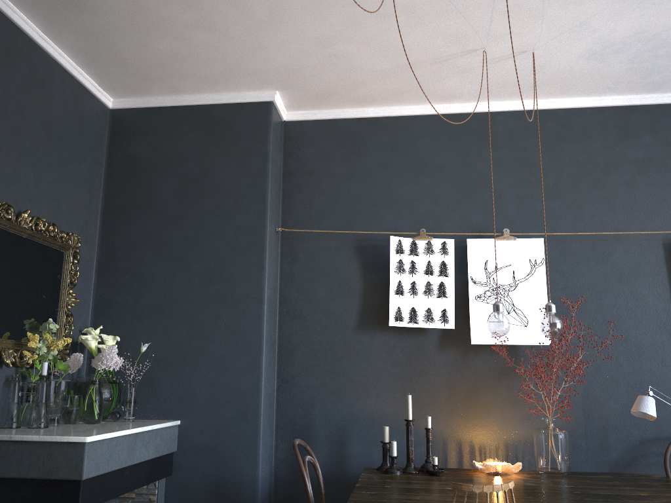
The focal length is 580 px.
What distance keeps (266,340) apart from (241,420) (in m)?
0.47

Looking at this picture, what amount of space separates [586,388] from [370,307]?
4.46 feet

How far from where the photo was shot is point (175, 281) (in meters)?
3.54

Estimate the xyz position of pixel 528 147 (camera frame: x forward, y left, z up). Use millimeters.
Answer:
(3744, -1244, 729)

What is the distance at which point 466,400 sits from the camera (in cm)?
348

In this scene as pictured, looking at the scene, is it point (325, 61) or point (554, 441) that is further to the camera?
point (325, 61)

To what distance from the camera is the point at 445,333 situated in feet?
11.7

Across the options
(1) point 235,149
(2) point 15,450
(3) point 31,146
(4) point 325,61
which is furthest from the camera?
(1) point 235,149

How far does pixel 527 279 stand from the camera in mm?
3486

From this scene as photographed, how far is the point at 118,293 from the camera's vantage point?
3.57 m

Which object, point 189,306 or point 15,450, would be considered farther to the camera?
point 189,306

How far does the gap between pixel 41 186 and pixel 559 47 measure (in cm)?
290

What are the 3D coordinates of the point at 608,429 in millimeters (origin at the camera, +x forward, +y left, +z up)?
(3352, -1575, -977)

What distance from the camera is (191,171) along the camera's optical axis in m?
3.67

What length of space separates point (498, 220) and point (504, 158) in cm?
41

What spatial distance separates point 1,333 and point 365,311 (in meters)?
1.99

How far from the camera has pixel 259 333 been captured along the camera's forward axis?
11.2ft

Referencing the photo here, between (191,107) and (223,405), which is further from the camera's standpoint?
(191,107)

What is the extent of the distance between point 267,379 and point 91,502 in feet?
3.93

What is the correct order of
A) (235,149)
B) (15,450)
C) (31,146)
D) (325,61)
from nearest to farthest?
1. (15,450)
2. (31,146)
3. (325,61)
4. (235,149)

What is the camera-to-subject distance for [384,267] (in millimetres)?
3702

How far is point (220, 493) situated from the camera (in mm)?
3256

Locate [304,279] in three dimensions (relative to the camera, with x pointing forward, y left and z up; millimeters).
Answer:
(3751, 201, -124)
